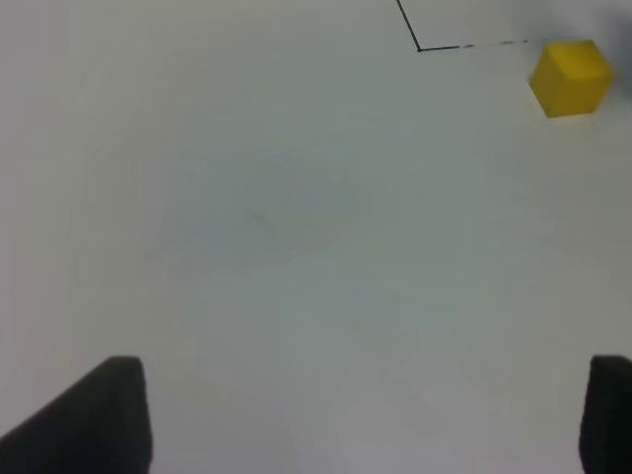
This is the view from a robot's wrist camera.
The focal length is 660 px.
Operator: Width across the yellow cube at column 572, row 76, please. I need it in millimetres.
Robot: Around 60 millimetres, I'd say.
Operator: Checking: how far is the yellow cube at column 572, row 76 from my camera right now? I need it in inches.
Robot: Depth: 18.9 inches.
